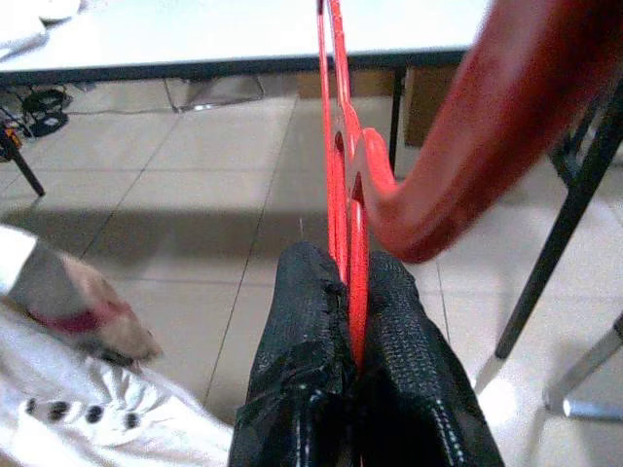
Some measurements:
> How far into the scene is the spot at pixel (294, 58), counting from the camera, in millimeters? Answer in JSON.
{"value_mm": 424}
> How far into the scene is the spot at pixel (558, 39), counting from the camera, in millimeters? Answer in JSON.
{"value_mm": 39}
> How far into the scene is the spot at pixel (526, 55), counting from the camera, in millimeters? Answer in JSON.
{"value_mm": 40}
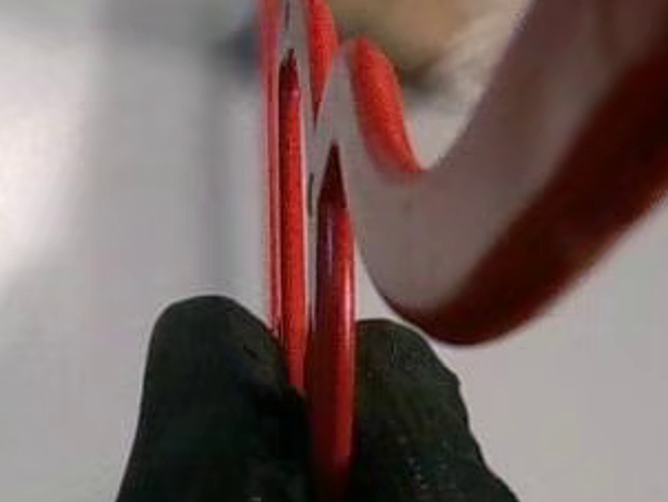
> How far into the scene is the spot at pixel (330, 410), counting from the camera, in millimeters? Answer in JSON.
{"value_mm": 70}
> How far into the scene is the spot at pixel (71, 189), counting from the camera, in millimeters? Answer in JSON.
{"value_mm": 247}
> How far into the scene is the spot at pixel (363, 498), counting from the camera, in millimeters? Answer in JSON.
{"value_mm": 66}
